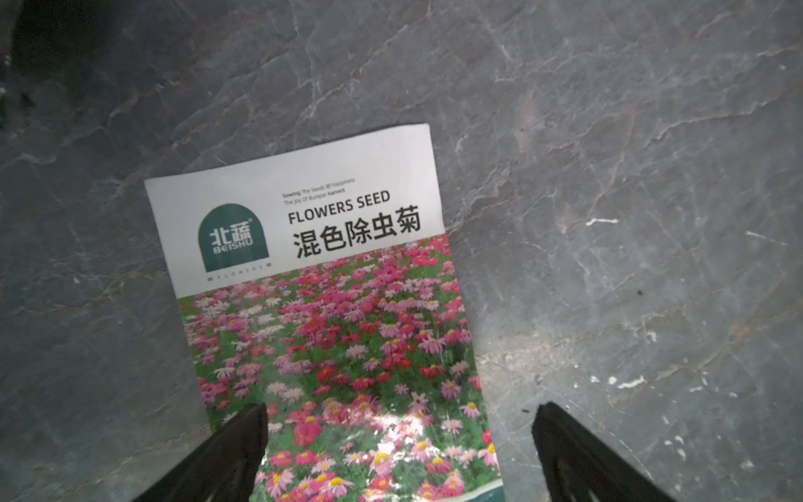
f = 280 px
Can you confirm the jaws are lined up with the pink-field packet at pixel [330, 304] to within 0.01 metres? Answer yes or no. no
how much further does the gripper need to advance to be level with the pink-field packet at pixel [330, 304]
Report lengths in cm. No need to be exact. Something like 3 centimetres.
